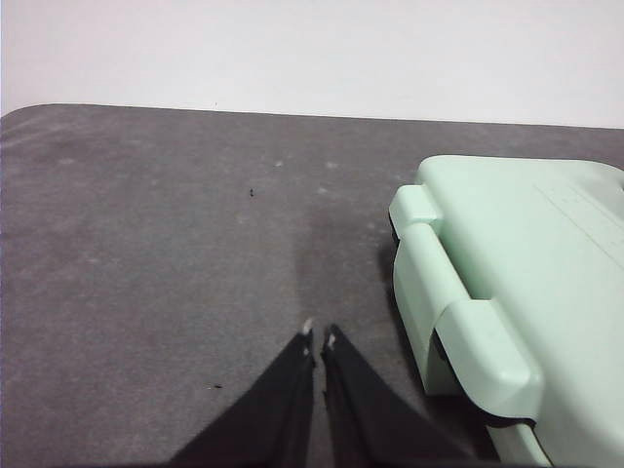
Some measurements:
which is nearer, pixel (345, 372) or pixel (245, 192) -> pixel (345, 372)
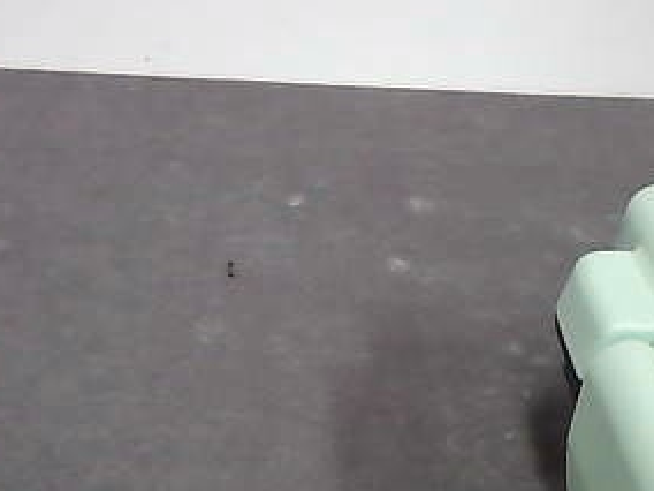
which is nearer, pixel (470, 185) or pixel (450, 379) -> pixel (450, 379)
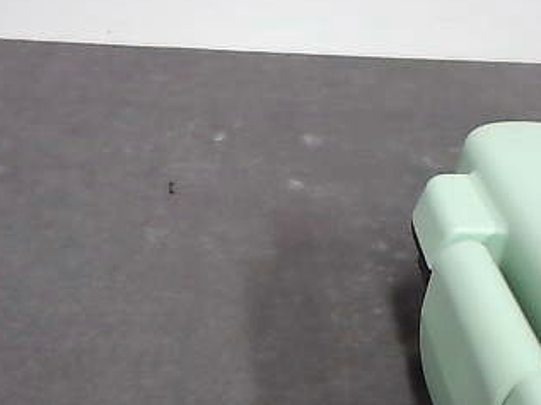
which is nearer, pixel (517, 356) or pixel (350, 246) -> pixel (517, 356)
